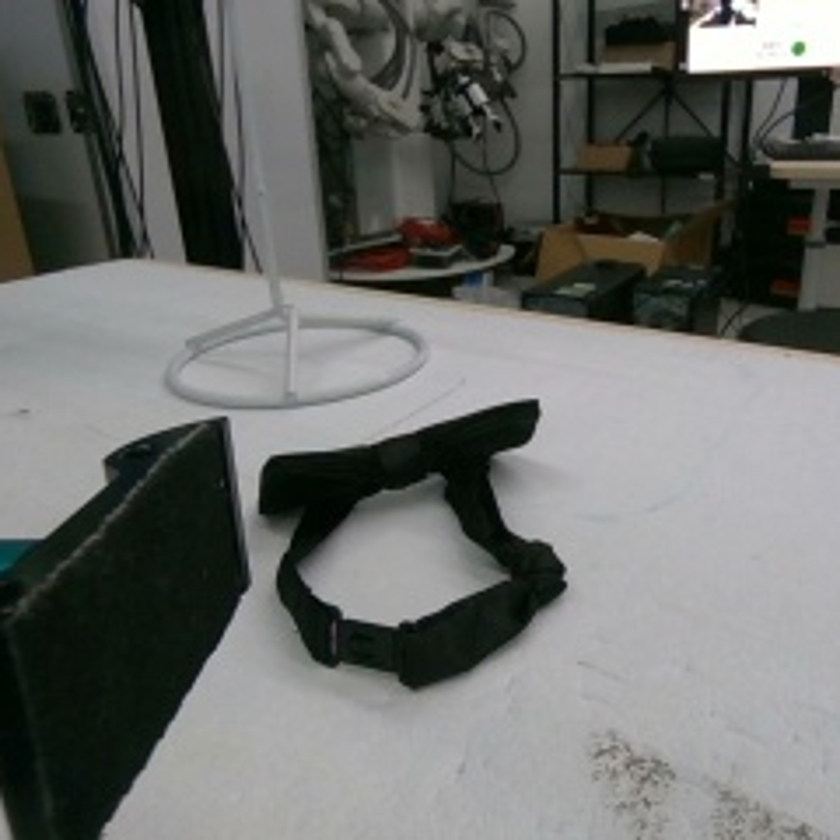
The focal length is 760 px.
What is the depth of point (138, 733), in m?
0.074
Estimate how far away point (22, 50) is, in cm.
198.7
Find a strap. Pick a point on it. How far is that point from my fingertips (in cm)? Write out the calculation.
Where the fingertips would meet: at (567, 463), depth ≈ 11.2 cm
Strap: at (320, 481), depth ≈ 24.7 cm
Forward = object depth - fingertip depth = 24.7 - 11.2 = 13.5 cm
Right of the fingertips ≈ -7.0 cm
Down from the fingertips ≈ 1.4 cm
Straight-line distance = √(forward² + right² + down²) = √(13.5² + (-7.0)² + 1.4²) = 15.3 cm
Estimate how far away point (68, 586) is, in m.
0.064
